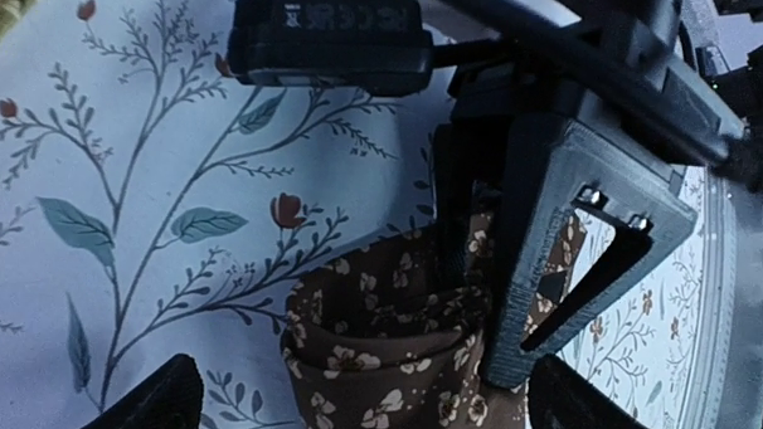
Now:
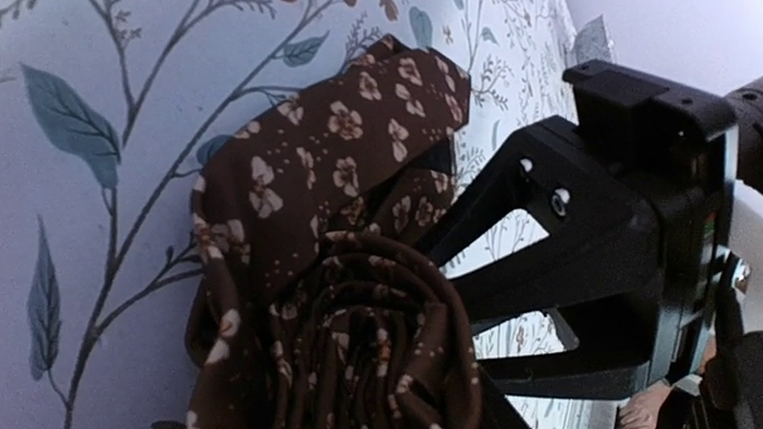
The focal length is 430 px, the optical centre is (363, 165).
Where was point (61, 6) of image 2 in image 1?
[53, 151]
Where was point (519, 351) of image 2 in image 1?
[597, 341]
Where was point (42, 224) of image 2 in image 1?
[69, 296]
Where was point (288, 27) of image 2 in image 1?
[242, 99]
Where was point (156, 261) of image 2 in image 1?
[150, 310]
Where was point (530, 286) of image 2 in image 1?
moved
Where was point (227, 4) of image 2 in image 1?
[178, 102]
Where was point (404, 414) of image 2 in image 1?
on the gripper
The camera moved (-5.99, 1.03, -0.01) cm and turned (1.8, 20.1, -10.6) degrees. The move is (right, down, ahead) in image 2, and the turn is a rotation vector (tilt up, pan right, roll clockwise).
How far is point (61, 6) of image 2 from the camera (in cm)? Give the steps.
In image 1: (53, 151)
Lens distortion: too large to triangulate
Depth by eye: about 6.7 cm
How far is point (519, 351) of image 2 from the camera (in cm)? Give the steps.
In image 1: (597, 341)
Lens distortion: too large to triangulate
Depth by eye: about 23.1 cm
